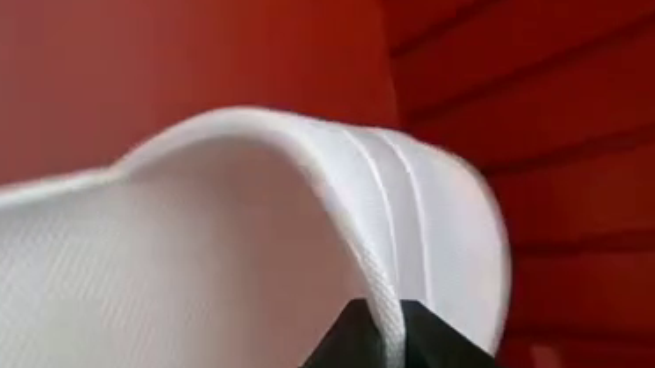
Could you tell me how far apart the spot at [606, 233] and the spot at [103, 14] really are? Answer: Close to 0.184 metres.
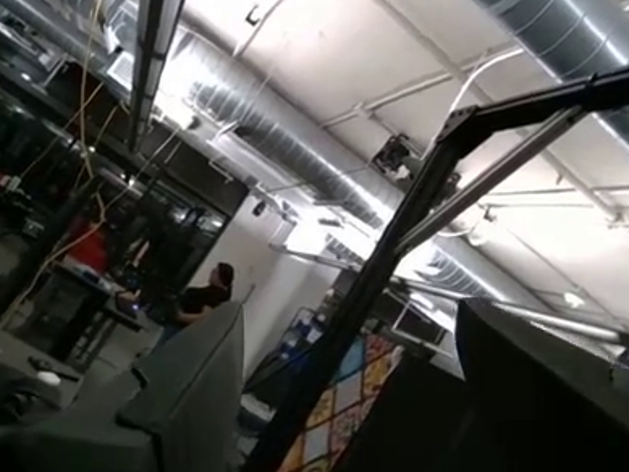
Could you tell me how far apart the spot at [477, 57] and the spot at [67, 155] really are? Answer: Close to 4.403 metres.
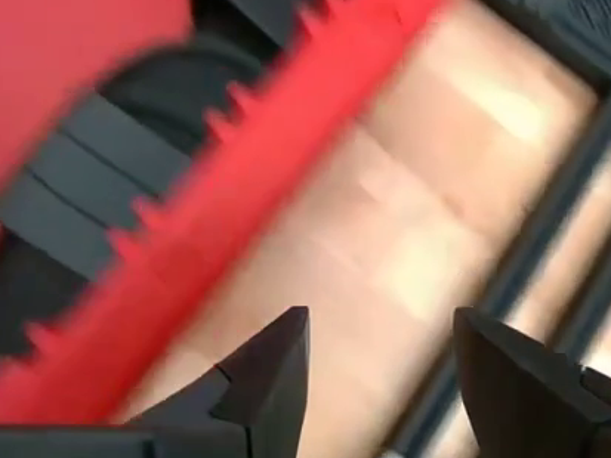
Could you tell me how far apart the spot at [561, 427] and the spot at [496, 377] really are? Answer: Close to 0.019 metres.
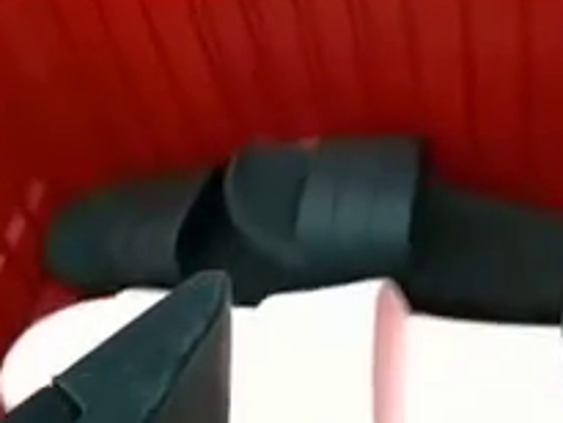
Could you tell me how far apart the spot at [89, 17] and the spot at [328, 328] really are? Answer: Close to 0.237 metres.
